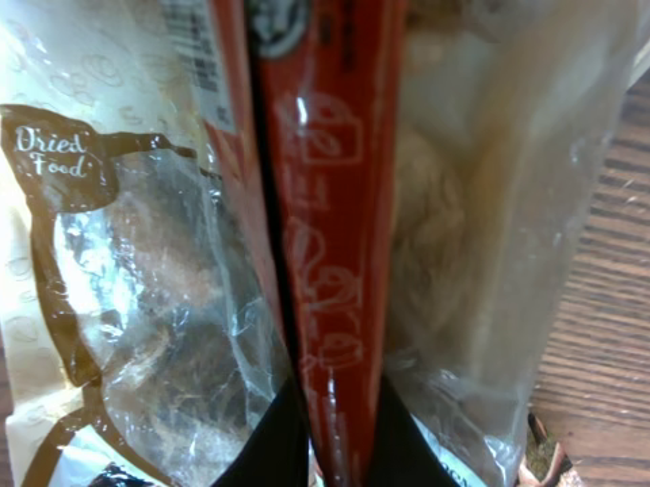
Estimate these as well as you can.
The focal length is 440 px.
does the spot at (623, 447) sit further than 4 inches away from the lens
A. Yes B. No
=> A
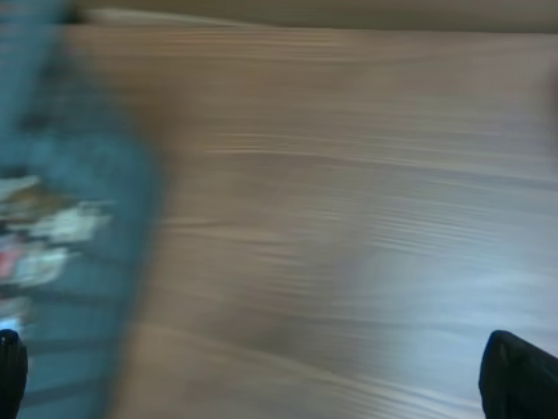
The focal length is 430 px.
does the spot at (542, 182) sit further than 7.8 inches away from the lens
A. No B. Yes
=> B
